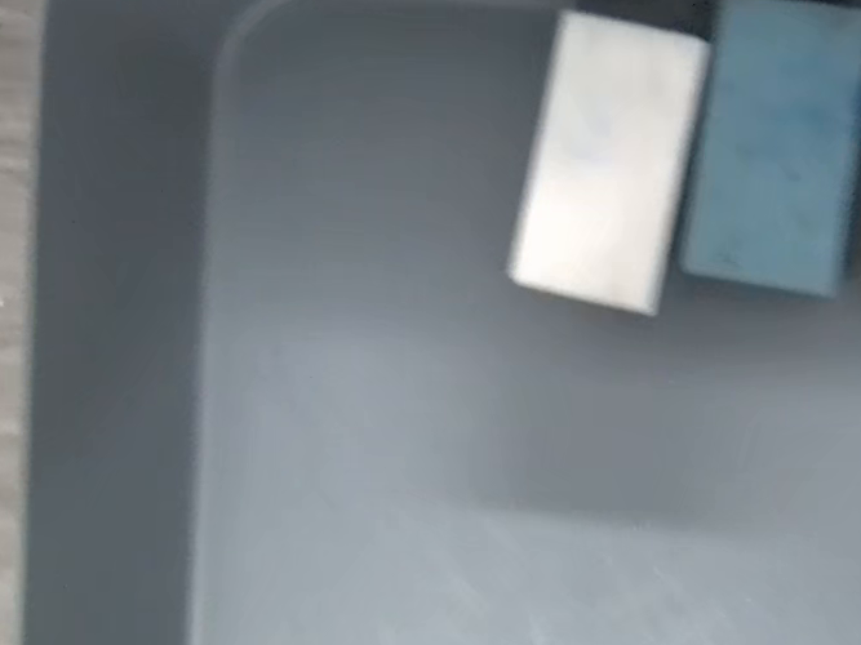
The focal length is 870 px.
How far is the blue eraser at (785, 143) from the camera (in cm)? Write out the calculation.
Physical size ≈ 2.7 cm
Edge pixels: (699, 131), (860, 154)
Size in pixels = √((860 - 699)² + (154 - 131)²) = 163 px
Distance from the camera = focal length × physical size / size in pixels = 870 × 2.7 / 163 = 14.4 cm
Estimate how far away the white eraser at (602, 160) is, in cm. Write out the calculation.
Physical size ≈ 2.6 cm
Edge pixels: (534, 146), (683, 177)
Size in pixels = √((683 - 534)² + (177 - 146)²) = 152 px
Distance from the camera = focal length × physical size / size in pixels = 870 × 2.6 / 152 = 14.9 cm
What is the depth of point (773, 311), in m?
0.156
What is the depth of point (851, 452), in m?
0.156
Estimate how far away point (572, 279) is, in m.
0.149
